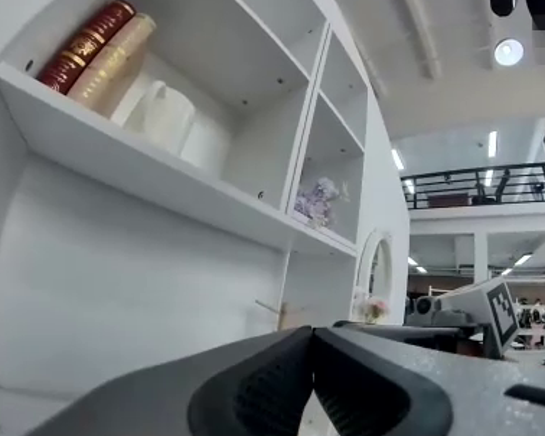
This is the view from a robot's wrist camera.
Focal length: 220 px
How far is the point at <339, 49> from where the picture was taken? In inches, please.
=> 22.6 in.
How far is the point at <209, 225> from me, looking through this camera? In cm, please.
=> 52.3 cm.
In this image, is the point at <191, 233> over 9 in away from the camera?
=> Yes.
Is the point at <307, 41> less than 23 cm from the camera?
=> No.
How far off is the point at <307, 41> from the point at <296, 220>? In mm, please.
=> 532 mm.
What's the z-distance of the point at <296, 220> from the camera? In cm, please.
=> 38.0 cm.
